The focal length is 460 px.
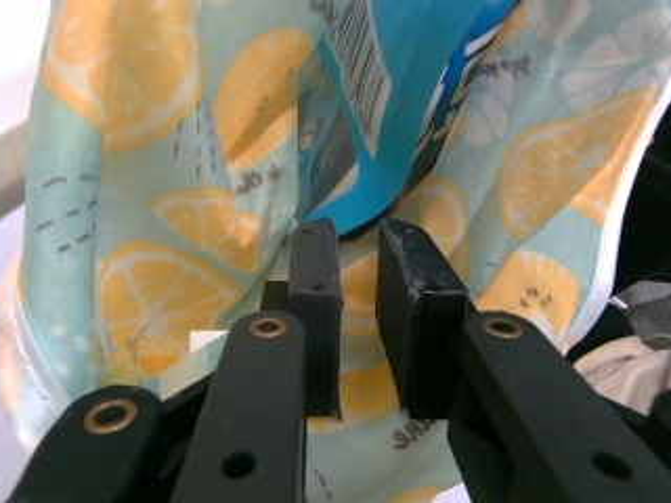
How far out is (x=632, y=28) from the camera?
100 mm

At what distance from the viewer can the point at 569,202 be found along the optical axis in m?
0.100

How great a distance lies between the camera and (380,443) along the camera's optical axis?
3.64 inches

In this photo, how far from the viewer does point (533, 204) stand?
0.105 metres

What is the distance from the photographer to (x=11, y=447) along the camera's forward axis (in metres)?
0.167

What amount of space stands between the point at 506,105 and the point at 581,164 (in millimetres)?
23

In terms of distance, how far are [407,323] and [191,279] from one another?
76mm

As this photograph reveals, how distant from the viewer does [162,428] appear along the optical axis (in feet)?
0.195

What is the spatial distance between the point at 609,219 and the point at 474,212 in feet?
0.097

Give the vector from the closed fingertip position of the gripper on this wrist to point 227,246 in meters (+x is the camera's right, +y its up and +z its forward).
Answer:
(-0.036, 0.004, 0.022)

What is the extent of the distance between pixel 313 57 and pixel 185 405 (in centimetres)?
9.9

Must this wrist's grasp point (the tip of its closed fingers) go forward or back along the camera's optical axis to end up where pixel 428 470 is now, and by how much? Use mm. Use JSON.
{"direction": "back", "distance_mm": 20}

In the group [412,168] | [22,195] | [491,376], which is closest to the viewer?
[491,376]

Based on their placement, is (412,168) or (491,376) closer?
(491,376)

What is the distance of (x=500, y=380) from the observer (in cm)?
6.3

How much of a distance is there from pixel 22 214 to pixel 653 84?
0.247 m

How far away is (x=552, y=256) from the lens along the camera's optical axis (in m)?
0.099

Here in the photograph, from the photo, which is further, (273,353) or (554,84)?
(554,84)

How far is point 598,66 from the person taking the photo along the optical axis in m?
0.103

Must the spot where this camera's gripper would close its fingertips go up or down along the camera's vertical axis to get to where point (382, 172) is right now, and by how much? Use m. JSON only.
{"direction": "up", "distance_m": 0.018}

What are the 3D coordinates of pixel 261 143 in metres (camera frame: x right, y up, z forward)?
(-0.022, 0.032, 0.133)

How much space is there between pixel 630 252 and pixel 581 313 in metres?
0.462

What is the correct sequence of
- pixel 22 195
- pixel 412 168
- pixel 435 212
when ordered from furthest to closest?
pixel 22 195
pixel 435 212
pixel 412 168

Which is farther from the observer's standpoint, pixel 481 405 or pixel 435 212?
pixel 435 212

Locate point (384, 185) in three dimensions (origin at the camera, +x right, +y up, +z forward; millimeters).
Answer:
(10, 14, 96)

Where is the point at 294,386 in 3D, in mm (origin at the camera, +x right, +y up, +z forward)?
(-5, -18, 60)

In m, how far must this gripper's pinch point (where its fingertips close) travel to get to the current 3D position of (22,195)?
0.196
